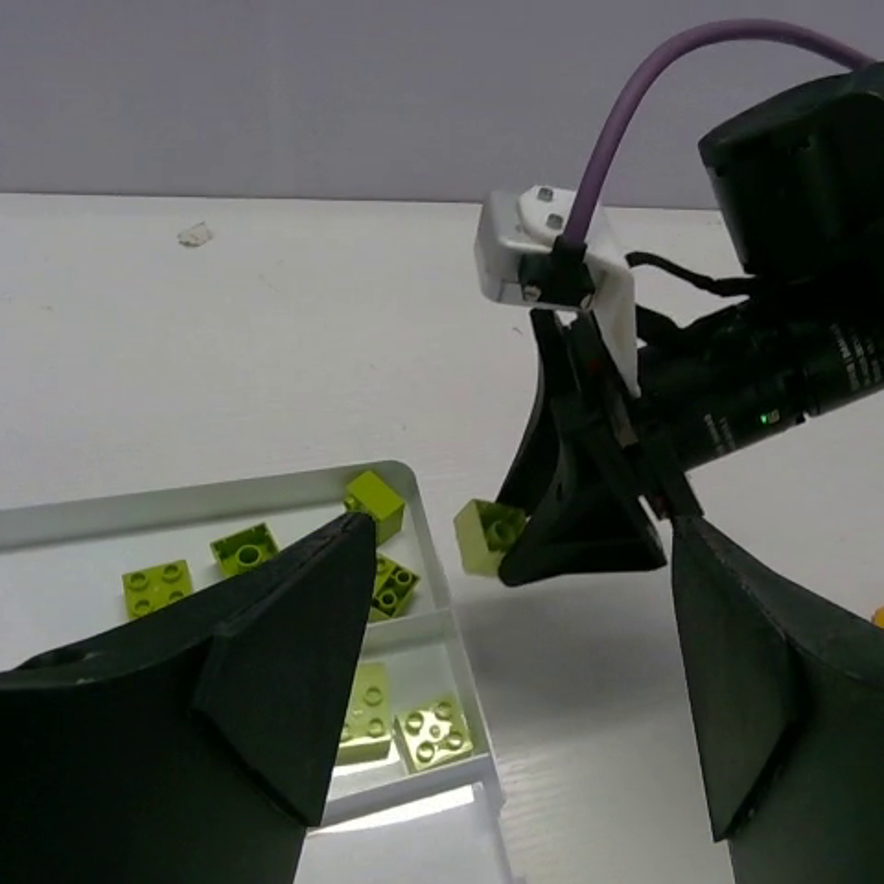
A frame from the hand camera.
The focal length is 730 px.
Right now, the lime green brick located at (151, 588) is 0.313 m from the gripper tips.
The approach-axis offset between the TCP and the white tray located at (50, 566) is 0.116 m.
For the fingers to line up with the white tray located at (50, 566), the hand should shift 0.268 m left.
